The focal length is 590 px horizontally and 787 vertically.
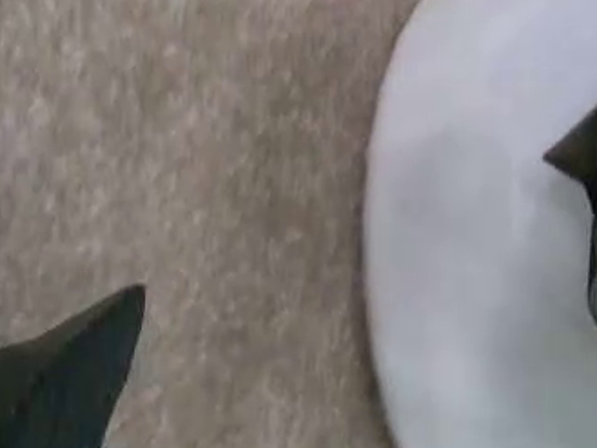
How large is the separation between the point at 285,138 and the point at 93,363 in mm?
102

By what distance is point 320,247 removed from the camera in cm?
19.6

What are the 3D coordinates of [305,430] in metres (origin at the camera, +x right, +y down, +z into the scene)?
(0.002, 0.049, 0.182)

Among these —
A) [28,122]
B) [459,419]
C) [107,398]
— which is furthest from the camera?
[459,419]

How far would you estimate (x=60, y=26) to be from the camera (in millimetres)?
148

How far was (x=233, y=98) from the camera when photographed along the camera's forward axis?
180mm

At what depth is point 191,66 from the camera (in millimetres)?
171

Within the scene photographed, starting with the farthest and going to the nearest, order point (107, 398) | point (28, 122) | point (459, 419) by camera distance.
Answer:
point (459, 419) → point (28, 122) → point (107, 398)

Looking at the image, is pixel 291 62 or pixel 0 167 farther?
pixel 291 62

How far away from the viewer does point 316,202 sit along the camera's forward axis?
0.198 meters

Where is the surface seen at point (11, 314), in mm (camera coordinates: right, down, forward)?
(-63, 15, 132)

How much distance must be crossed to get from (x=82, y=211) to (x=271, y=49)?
0.246 ft

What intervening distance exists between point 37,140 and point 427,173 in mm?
111

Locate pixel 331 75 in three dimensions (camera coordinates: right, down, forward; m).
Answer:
(0.012, -0.038, 0.210)

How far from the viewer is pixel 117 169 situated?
6.00 inches

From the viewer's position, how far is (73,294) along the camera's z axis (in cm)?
14.1

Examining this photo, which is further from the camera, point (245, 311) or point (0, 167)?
point (245, 311)

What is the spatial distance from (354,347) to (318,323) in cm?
1.8

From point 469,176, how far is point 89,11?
108mm

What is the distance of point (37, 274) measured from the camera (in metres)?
0.136

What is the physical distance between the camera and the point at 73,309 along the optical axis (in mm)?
141

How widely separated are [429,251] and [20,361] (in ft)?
0.408

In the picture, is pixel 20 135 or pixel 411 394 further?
pixel 411 394
